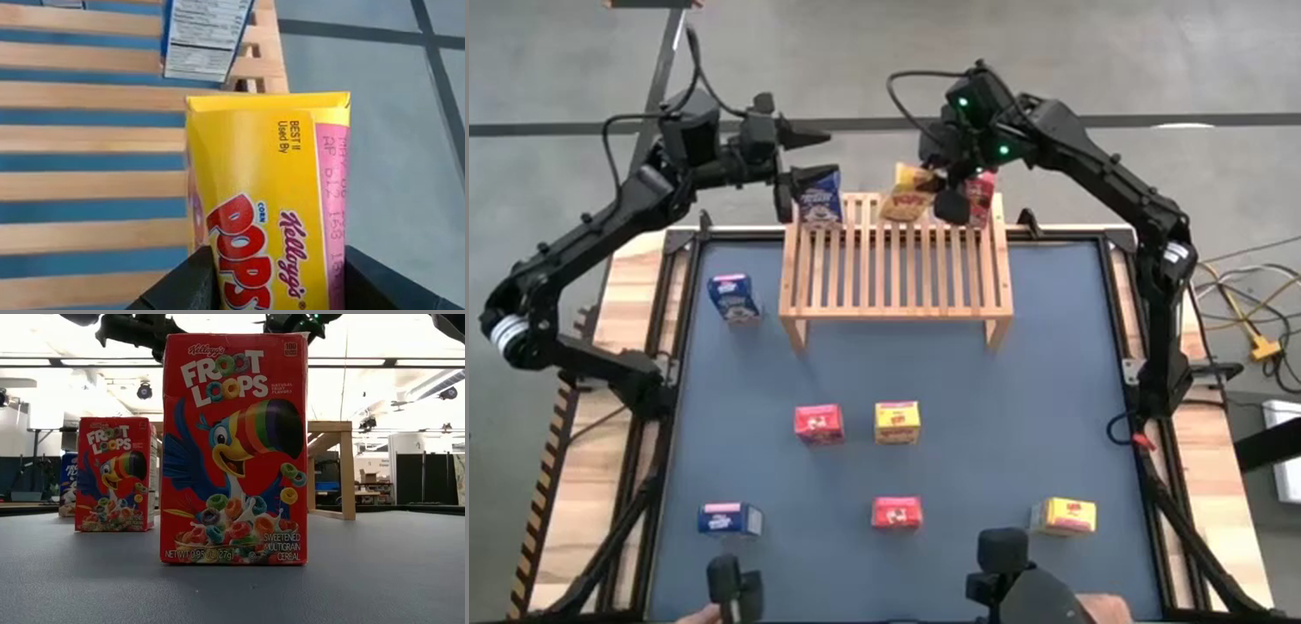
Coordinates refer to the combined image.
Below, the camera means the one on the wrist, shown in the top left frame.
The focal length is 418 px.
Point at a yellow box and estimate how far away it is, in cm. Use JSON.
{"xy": [267, 200], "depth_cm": 9.2}
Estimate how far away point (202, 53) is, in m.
0.22
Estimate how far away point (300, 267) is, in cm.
9.2
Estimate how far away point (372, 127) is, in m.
1.59
